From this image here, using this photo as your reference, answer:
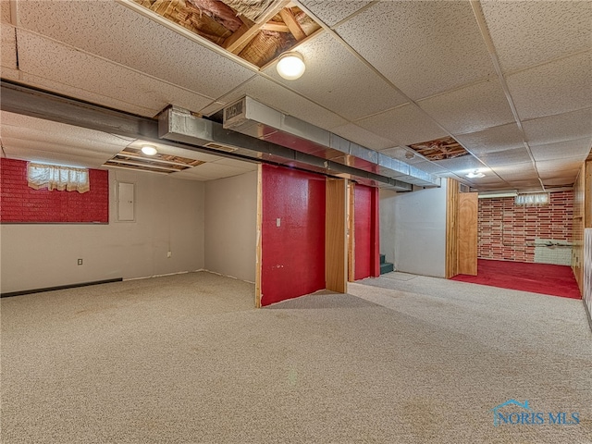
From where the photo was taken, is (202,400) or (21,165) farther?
(21,165)

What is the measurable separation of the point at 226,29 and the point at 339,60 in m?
0.70

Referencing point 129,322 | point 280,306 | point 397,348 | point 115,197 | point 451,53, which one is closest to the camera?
point 451,53

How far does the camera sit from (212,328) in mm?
2990

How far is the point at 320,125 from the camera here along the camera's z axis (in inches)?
112

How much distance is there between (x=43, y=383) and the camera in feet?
6.48

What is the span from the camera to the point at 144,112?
255cm

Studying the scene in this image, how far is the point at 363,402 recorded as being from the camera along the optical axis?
70.8 inches

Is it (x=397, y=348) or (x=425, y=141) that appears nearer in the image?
(x=397, y=348)

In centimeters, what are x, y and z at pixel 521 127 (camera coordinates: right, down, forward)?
(231, -97, 280)

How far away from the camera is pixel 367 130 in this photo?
9.85 feet

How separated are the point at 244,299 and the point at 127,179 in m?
3.49

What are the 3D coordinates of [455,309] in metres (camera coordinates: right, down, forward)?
(2.19, 1.20, 3.73)

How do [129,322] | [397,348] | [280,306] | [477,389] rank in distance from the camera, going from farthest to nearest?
[280,306], [129,322], [397,348], [477,389]

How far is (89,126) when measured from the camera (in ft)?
7.84

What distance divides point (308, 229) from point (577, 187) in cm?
598

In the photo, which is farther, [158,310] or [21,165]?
[21,165]

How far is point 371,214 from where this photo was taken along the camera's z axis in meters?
6.07

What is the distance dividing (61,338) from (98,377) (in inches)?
42.7

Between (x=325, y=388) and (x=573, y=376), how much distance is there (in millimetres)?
1959

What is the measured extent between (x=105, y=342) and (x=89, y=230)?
3232 mm

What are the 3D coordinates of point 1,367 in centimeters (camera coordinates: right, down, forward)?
(-234, 116, 217)

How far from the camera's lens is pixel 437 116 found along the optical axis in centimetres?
256
